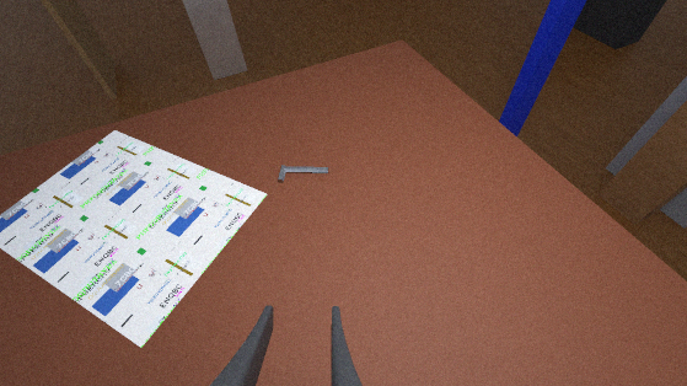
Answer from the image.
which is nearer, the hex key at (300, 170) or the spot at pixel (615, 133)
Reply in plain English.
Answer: Going with the hex key at (300, 170).
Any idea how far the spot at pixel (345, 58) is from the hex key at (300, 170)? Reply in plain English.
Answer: Somewhere around 11.5 inches.
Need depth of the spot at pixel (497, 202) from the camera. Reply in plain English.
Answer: Depth: 15.7 inches.
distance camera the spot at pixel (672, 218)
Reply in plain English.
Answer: It's about 55.1 inches away.
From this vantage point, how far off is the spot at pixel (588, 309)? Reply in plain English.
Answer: Maybe 12.5 inches.
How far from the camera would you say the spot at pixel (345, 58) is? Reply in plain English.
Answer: Somewhere near 24.3 inches.
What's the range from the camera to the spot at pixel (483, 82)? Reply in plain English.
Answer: The camera is 81.5 inches from the spot at pixel (483, 82).
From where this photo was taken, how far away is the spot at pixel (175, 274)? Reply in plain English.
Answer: It's about 14.0 inches away.
